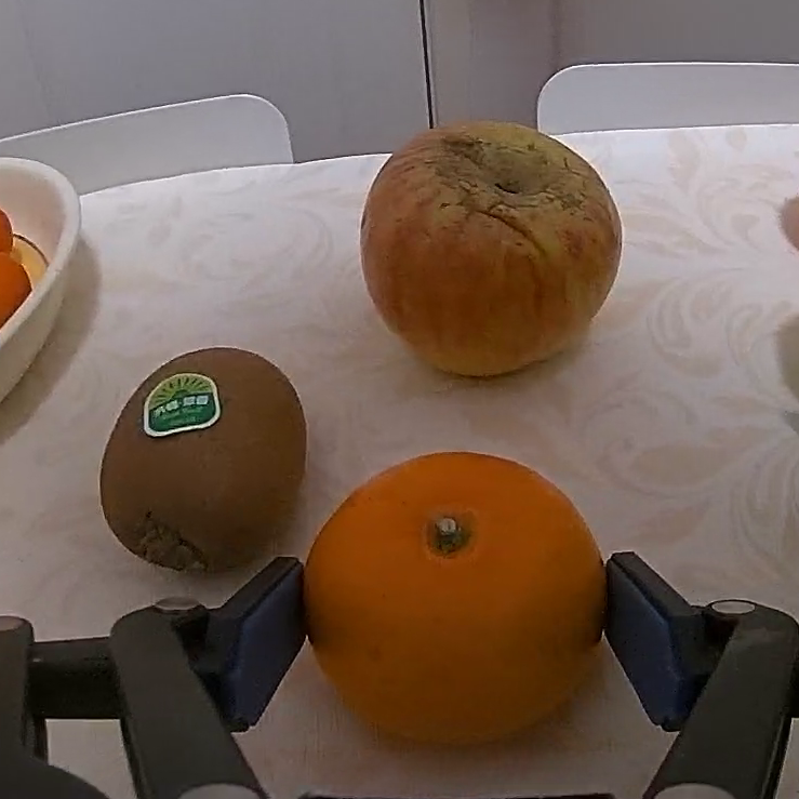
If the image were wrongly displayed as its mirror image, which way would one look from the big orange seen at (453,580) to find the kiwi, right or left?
Right.
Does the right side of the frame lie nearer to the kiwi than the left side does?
No.
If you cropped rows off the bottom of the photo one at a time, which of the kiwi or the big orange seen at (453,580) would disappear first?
The big orange.
